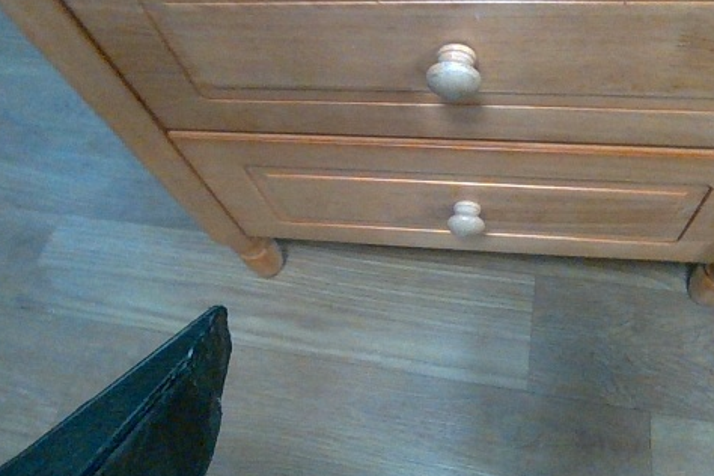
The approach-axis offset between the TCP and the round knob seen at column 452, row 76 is eighteen centimetres.
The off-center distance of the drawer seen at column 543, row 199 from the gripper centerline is seven centimetres to the right.
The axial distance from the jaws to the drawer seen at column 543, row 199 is twenty-six centimetres.
